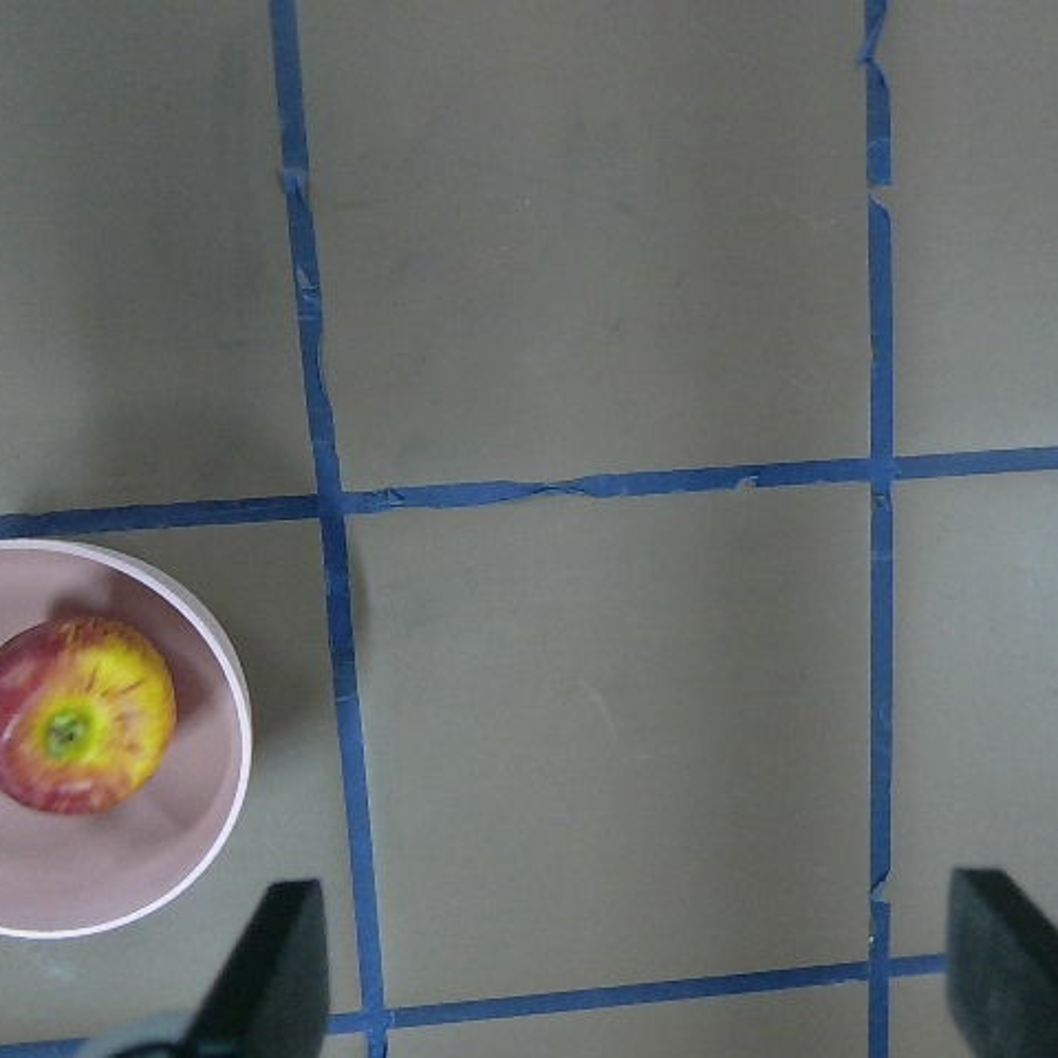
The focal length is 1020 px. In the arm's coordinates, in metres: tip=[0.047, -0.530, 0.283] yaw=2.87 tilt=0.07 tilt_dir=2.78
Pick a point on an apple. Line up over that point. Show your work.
Apple: pixel (76, 699)
Going straight down, the gripper lands at: (538, 601)
Gap right in the picture ≈ -0.175 m
Gap up in the picture ≈ -0.024 m
Picture right, in the arm's axes = (cos(yaw), sin(yaw)) = (cos(2.87), sin(2.87)) = (-0.963, 0.268)
Picture up, in the arm's axes = (-sin(yaw), cos(yaw)) = (-0.268, -0.963)
Move = gap right × picture right + gap up × picture up = -0.175 × (-0.963, 0.268) + (-0.024) × (-0.268, -0.963) = (0.175, -0.024) m
Target = tip + move = (0.047, -0.530) + (0.175, -0.024) = (0.222, -0.554) m
Length of the move = √(0.175² + (-0.024)²) = 0.177 m
Lined up before moving (within 0.02 m)? 0.177 ≥ 0.02, so no
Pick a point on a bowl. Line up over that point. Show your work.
Bowl: pixel (7, 869)
Going straight down, the gripper lands at: (538, 601)
Gap right in the picture ≈ -0.211 m
Gap up in the picture ≈ -0.093 m
Picture right, in the arm's axes = (cos(yaw), sin(yaw)) = (cos(2.87), sin(2.87)) = (-0.963, 0.268)
Picture up, in the arm's axes = (-sin(yaw), cos(yaw)) = (-0.268, -0.963)
Move = gap right × picture right + gap up × picture up = -0.211 × (-0.963, 0.268) + (-0.093) × (-0.268, -0.963) = (0.228, 0.033) m
Target = tip + move = (0.047, -0.530) + (0.228, 0.033) = (0.275, -0.497) m
Length of the move = √(0.228² + 0.033²) = 0.230 m
Lined up before moving (within 0.02 m)? 0.230 ≥ 0.02, so no
